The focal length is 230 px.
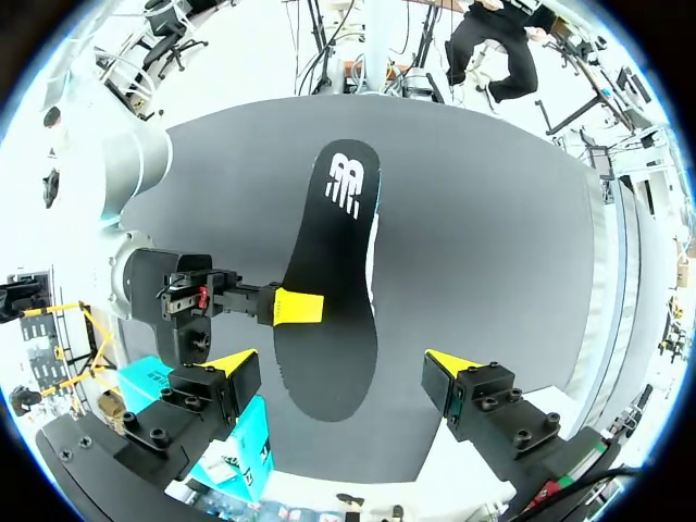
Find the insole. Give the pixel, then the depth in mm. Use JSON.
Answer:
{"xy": [332, 305], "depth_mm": 182}

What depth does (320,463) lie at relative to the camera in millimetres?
434

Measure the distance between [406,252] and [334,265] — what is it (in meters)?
0.257

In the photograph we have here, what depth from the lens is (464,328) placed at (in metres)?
0.401

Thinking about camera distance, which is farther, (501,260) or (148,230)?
(148,230)

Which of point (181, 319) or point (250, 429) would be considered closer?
point (181, 319)

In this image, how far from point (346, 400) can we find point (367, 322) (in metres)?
0.076

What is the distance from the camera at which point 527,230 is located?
38.6 cm

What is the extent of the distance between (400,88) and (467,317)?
1026mm

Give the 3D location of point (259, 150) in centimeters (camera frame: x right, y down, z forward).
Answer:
(-18.2, -24.9, 42.4)

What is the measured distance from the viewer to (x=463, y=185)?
0.395 metres

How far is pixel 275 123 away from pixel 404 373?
1.948 feet

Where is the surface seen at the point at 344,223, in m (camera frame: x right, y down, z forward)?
(0.000, -0.035, 0.182)

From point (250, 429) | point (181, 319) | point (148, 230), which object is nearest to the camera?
point (181, 319)

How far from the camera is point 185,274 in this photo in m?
0.137

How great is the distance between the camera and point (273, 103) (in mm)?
419

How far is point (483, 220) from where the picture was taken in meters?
0.394

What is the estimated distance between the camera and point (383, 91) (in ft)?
2.649
